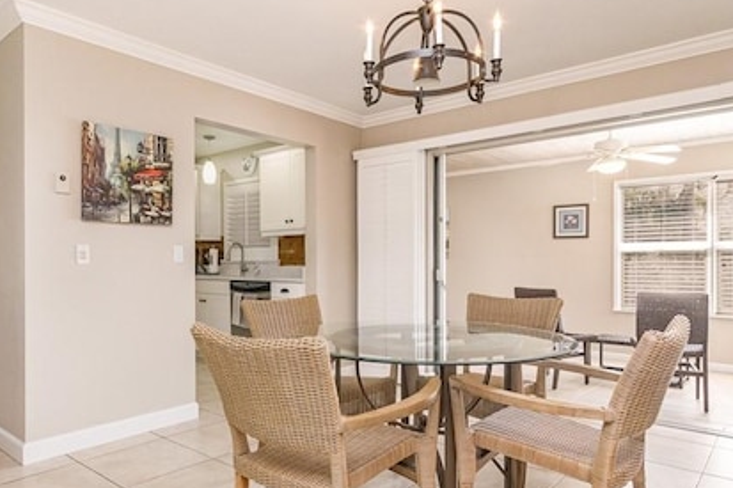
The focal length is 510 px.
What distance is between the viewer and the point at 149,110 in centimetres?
319

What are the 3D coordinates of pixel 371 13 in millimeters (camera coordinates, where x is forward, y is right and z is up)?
(2816, 19, 1219)

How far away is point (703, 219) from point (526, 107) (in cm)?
288

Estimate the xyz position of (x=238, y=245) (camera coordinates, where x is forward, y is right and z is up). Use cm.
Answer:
(622, -159, -4)

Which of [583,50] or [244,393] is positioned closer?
[244,393]

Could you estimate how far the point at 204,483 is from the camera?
237 centimetres

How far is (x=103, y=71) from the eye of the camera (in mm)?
2986

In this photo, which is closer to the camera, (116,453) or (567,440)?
(567,440)

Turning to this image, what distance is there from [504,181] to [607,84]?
10.2ft

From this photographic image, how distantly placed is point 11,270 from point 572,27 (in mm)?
3431

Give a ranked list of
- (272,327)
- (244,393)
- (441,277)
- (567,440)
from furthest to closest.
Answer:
(441,277) > (272,327) > (567,440) > (244,393)

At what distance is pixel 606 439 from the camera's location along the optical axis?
1538 millimetres

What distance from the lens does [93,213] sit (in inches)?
112

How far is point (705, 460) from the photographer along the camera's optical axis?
111 inches

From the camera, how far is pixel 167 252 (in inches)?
128

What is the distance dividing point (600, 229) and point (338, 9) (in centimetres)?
440

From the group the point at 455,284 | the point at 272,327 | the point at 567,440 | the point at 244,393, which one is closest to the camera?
the point at 244,393

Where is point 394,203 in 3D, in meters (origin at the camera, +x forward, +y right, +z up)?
(4.40, 0.23, 0.33)

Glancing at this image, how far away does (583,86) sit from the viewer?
12.1 ft

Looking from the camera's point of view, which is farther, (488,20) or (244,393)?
(488,20)

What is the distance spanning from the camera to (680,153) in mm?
5519

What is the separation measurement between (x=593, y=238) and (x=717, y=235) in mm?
1145

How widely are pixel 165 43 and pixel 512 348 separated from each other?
269 cm
